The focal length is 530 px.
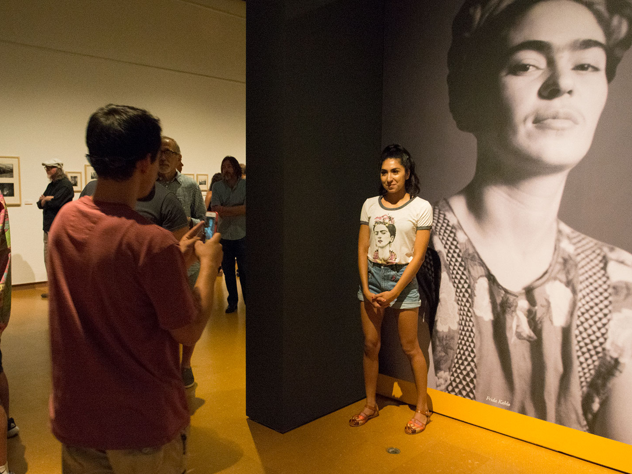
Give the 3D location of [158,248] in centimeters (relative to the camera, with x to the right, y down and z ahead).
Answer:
(-37, 3, 125)

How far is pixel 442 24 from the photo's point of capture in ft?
12.2

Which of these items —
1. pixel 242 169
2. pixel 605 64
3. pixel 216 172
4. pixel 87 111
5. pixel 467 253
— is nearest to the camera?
pixel 605 64

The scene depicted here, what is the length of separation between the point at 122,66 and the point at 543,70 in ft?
23.4

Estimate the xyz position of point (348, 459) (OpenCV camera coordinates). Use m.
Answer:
(0.19, 1.30, 3.13)

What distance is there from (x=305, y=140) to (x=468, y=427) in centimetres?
221

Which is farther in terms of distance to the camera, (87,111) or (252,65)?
(87,111)

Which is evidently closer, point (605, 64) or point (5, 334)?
point (605, 64)

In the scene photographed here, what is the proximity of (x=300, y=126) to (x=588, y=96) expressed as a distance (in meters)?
1.69

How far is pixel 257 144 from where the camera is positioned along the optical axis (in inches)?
134

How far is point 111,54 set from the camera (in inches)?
329

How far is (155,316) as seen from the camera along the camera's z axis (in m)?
1.33

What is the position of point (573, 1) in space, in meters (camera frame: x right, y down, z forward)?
(1.50, -1.38, 3.19)

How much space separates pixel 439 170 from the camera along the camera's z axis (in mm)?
3821

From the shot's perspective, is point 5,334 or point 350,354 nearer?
point 350,354

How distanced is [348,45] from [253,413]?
8.50 ft

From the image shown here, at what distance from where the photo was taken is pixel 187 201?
4087mm

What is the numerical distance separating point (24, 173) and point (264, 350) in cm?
593

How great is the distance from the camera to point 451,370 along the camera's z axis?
3.80m

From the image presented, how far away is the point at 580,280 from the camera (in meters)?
3.26

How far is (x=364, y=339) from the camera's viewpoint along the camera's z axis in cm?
403

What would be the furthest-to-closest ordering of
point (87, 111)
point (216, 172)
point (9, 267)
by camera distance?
point (216, 172), point (87, 111), point (9, 267)

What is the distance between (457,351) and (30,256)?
6.64 meters
